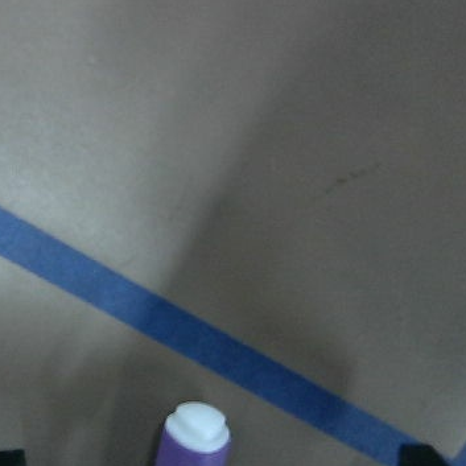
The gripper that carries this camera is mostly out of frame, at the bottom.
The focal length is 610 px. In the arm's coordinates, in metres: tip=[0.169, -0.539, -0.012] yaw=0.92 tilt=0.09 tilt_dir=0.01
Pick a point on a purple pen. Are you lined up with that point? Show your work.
Purple pen: pixel (197, 436)
Going straight down, the gripper lands at: (208, 460)
Error right in the picture ≈ -0.005 m
Error up in the picture ≈ 0.016 m
Picture right, in the arm's axes = (cos(yaw), sin(yaw)) = (cos(0.92), sin(0.92)) = (0.606, 0.796)
Picture up, in the arm's axes = (-sin(yaw), cos(yaw)) = (-0.796, 0.606)
Move = error right × picture right + error up × picture up = -0.005 × (0.606, 0.796) + 0.016 × (-0.796, 0.606) = (-0.016, 0.006) m
New position = tip + move = (0.169, -0.539) + (-0.016, 0.006) = (0.153, -0.533) m
Distance to move = √((-0.016)² + 0.006²) = 0.017 m
Lined up (within 0.02 m)? 0.017 < 0.02, so yes
